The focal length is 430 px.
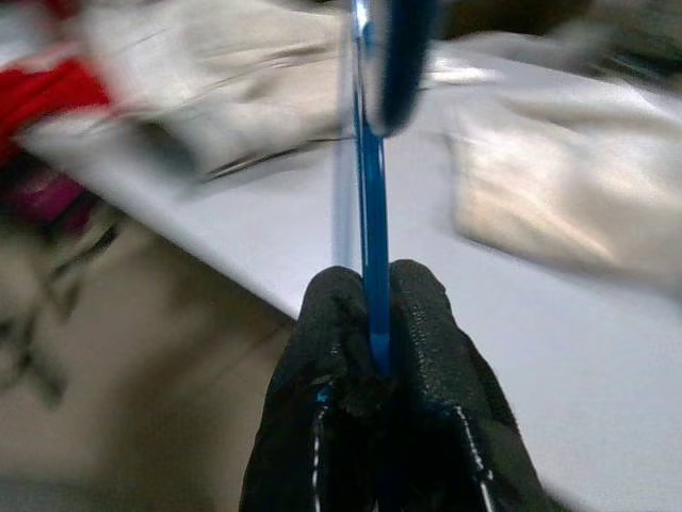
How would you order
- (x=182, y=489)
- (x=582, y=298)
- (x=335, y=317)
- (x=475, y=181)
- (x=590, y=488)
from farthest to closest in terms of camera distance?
(x=182, y=489), (x=475, y=181), (x=582, y=298), (x=590, y=488), (x=335, y=317)

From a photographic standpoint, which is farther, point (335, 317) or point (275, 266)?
point (275, 266)

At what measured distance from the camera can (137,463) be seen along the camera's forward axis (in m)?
0.82

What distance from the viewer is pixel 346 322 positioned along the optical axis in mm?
69

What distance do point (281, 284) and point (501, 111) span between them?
0.996 feet

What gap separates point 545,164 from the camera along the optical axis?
0.36 metres

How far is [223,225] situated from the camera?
29.3 cm

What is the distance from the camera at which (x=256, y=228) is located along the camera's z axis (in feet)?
0.95

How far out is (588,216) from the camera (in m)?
0.30

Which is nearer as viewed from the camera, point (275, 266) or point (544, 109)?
point (275, 266)

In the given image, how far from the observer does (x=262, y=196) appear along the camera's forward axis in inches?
12.52

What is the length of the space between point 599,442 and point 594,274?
0.13m

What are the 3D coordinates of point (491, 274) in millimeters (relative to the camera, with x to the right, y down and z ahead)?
(93, 15, 269)

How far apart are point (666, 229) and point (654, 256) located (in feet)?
0.06

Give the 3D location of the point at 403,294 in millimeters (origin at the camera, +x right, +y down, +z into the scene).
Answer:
(11, 8, 75)

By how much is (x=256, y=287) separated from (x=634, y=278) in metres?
0.24

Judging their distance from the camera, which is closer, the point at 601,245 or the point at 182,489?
the point at 601,245

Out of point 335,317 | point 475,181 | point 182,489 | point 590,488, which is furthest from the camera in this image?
point 182,489

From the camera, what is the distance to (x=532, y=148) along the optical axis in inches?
15.18

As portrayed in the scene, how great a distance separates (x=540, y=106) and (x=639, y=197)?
6.28 inches

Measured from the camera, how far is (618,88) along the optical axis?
0.40m

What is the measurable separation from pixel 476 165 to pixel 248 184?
0.20 meters

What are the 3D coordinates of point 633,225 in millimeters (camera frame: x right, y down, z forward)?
(189, -16, 279)
